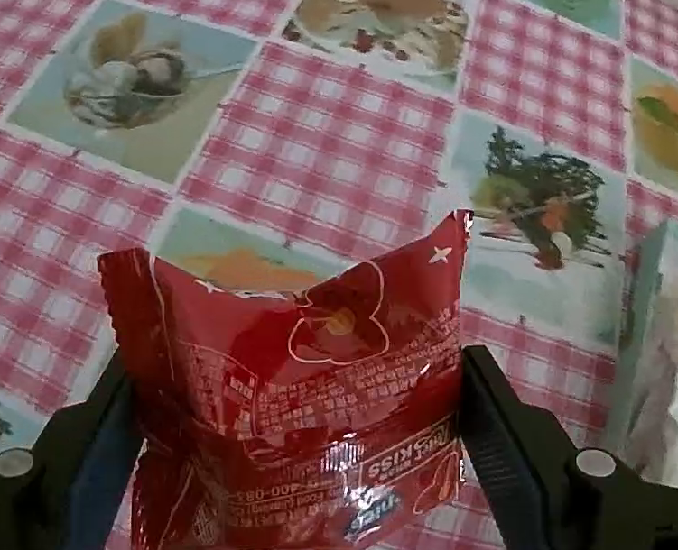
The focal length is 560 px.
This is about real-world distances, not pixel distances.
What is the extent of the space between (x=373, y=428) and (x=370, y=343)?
15 millimetres

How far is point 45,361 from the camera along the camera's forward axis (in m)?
0.217

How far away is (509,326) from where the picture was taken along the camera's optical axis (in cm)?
26.2

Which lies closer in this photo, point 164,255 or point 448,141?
point 164,255

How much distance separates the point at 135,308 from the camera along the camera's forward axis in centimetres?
9.0

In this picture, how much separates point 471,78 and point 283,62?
117mm

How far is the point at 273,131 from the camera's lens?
285 millimetres

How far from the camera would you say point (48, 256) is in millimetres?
236

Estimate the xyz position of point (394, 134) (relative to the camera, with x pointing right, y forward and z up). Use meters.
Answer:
(0.031, 0.297, 0.077)

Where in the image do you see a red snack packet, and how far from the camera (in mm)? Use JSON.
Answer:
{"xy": [301, 405], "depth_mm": 90}

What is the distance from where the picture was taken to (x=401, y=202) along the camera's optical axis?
28.0 cm

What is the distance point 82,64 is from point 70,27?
38mm

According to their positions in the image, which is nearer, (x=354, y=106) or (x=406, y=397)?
(x=406, y=397)

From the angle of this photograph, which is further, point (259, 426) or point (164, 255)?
point (164, 255)

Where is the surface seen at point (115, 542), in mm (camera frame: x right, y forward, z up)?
(-87, 193, -111)

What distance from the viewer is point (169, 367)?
89 mm

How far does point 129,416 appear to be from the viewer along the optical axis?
3.68 inches
